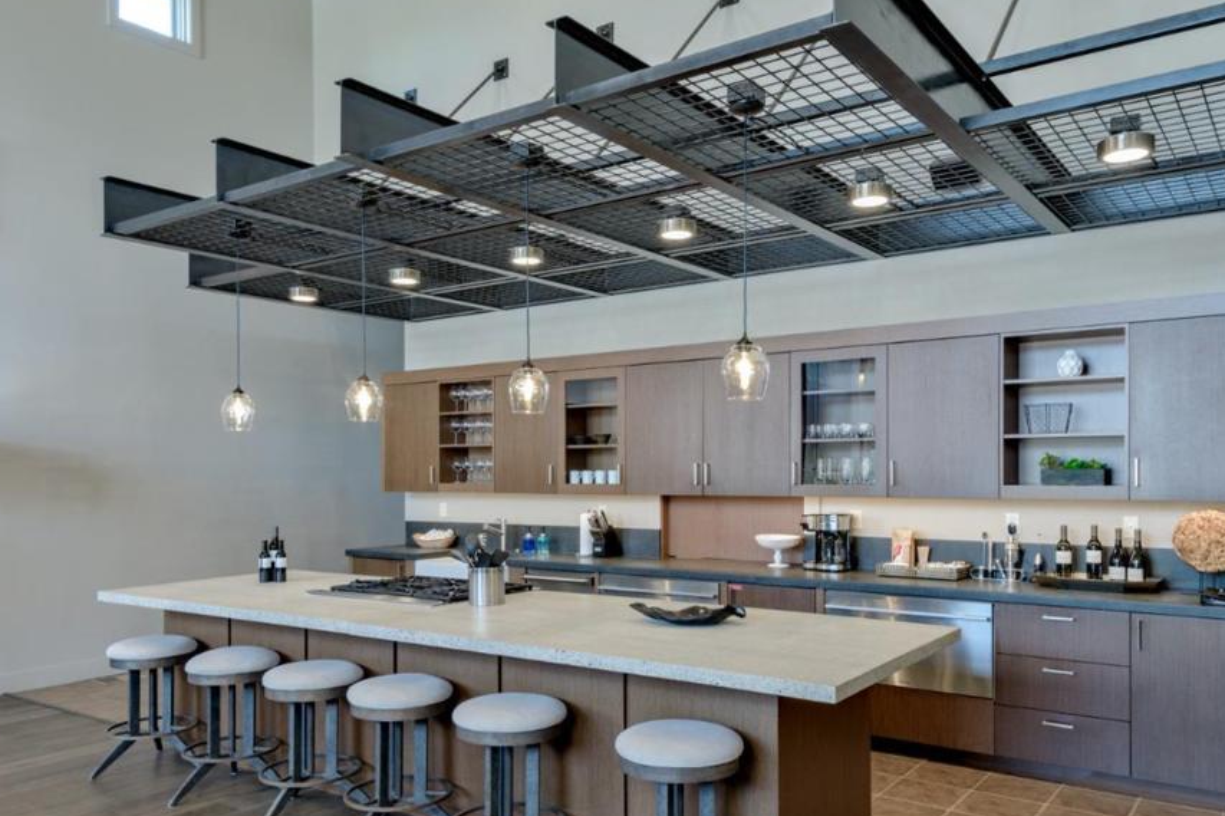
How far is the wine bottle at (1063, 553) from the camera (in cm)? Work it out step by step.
Opposite edges: (1064, 524), (1064, 576)
Real size ≈ 25.6 cm
Size in pixels = 576 - 524 = 52 px
Focal length ≈ 940 px
Distance = focal length · real size / size in pixels = 940 · 25.6 / 52 = 462.8 cm
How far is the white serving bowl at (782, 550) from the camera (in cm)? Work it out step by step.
Opposite edges: (754, 539), (804, 539)
Real size ≈ 28.8 cm
Size in pixels = 804 - 754 = 50 px
Distance = focal length · real size / size in pixels = 940 · 28.8 / 50 = 541.4 cm
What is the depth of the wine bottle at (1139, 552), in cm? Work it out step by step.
Opposite edges: (1139, 527), (1139, 583)
Real size ≈ 26.2 cm
Size in pixels = 583 - 527 = 56 px
Distance = focal length · real size / size in pixels = 940 · 26.2 / 56 = 439.8 cm
